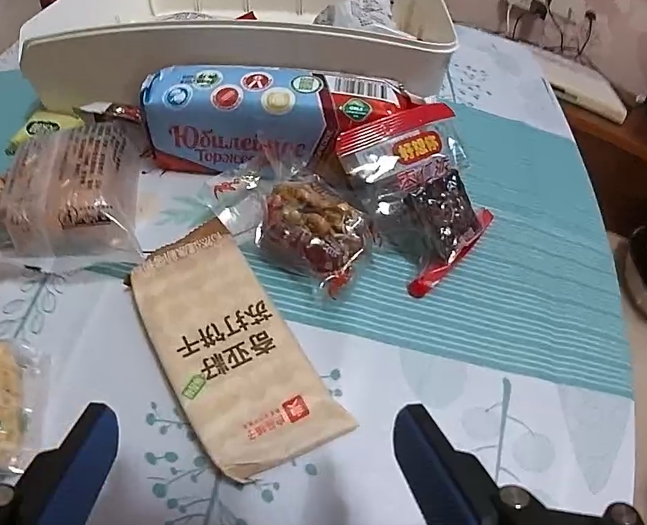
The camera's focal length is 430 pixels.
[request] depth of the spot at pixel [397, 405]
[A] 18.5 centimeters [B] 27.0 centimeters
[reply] [A] 18.5 centimeters
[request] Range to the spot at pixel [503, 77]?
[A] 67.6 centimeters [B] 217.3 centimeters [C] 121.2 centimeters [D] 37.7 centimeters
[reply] [D] 37.7 centimeters
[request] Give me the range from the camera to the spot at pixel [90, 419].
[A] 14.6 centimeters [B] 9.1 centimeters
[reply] [B] 9.1 centimeters
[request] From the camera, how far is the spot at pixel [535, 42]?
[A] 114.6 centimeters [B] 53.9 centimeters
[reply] [A] 114.6 centimeters
